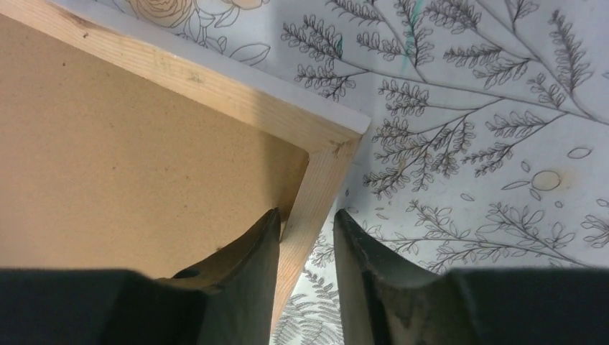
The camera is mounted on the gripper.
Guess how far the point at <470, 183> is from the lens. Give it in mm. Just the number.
125
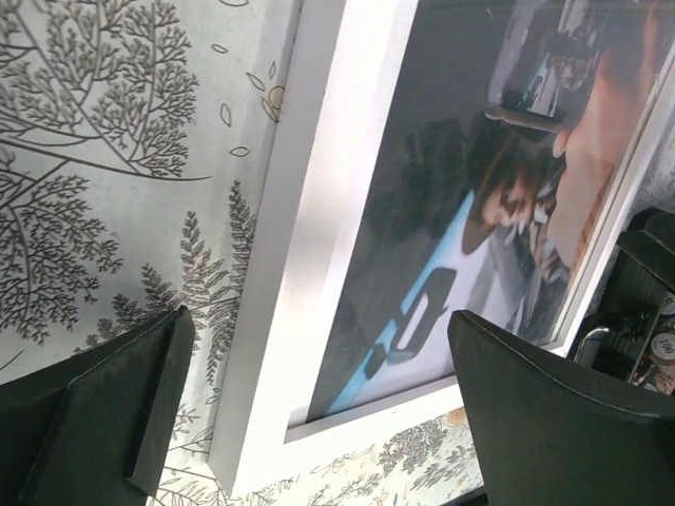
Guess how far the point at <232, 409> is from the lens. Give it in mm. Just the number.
168
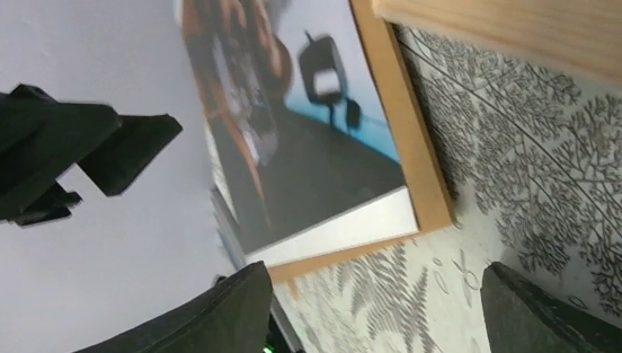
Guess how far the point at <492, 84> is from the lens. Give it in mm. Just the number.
131
